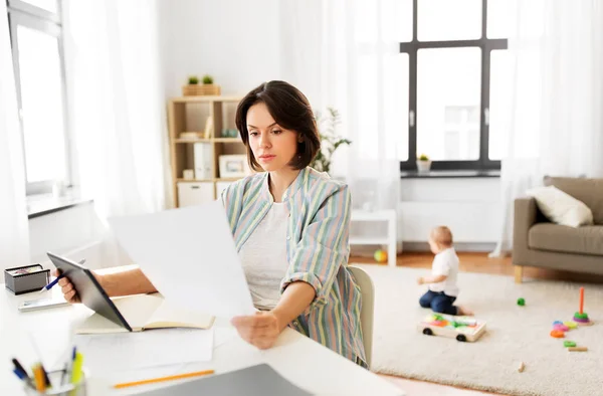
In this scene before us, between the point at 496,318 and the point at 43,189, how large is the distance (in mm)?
2691

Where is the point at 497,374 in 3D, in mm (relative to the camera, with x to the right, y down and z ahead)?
(816, 732, 2574)

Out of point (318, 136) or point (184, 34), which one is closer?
point (318, 136)

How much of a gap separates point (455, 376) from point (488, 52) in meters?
3.33

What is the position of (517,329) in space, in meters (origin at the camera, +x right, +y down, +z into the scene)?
(1.10, 0.67, 3.15)

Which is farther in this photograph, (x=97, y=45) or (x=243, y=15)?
(x=243, y=15)

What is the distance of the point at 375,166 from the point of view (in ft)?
16.6

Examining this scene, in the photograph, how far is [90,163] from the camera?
377 centimetres

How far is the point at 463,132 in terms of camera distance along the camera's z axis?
17.4 ft

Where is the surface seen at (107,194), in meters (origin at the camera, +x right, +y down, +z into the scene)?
(-1.20, -0.02, 3.82)

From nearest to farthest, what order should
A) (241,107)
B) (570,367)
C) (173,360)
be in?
(173,360) < (241,107) < (570,367)

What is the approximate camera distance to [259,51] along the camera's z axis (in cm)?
504

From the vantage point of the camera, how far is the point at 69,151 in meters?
3.95

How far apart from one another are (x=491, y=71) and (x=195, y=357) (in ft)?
15.2

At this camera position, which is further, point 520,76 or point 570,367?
point 520,76

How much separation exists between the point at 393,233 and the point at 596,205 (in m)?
1.40

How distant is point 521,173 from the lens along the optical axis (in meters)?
4.89

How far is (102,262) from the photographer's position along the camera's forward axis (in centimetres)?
388

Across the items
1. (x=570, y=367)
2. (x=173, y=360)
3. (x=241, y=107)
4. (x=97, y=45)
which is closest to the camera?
(x=173, y=360)

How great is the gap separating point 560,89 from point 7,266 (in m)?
4.07

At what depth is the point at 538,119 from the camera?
4867mm

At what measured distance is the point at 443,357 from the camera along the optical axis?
277cm

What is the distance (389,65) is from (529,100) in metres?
1.13
